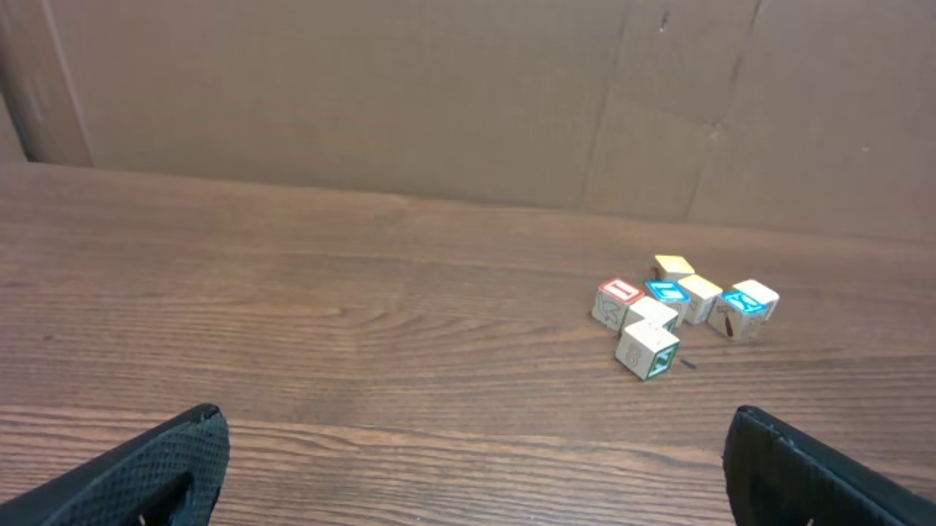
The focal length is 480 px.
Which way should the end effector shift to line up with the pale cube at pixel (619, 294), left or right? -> Right
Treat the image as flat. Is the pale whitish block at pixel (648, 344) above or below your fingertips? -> Above
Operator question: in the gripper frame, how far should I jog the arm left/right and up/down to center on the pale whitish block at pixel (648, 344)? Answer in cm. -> 13.1cm to the right, 13.4cm down
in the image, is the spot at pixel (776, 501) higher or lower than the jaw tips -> Lower
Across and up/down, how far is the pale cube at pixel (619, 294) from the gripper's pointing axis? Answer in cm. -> 12.7cm to the right, 12.8cm down
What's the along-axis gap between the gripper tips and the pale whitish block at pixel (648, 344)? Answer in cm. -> Roughly 21.7cm
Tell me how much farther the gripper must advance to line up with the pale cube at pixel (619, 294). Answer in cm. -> Roughly 28.1cm
